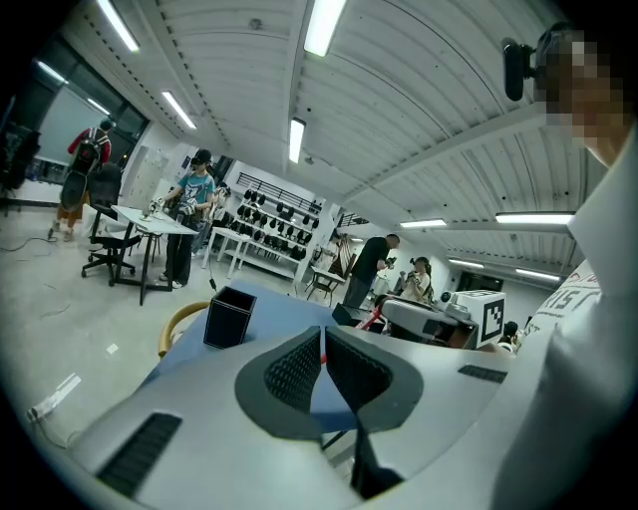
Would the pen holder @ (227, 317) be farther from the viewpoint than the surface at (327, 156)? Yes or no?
no
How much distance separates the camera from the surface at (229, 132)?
The camera is 269.1cm from the surface at (229, 132).
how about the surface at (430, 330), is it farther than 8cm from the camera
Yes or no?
yes
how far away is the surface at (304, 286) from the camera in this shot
389.4cm.
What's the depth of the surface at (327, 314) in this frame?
The depth is 74.5cm.
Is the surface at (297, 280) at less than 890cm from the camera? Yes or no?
yes
